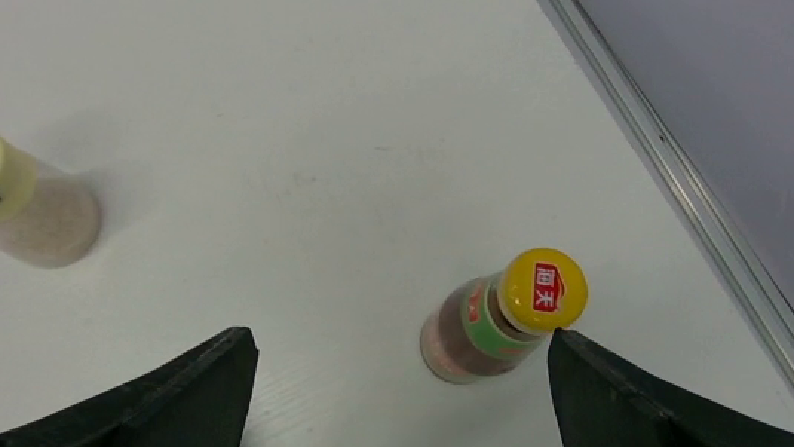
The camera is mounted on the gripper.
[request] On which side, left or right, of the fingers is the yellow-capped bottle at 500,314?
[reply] right
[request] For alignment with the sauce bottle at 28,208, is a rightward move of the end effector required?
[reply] no
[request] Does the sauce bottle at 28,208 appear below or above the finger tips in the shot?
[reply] above
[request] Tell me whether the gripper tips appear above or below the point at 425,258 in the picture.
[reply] below
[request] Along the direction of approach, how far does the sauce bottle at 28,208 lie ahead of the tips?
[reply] 153 mm
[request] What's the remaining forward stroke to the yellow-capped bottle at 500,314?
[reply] 58 mm
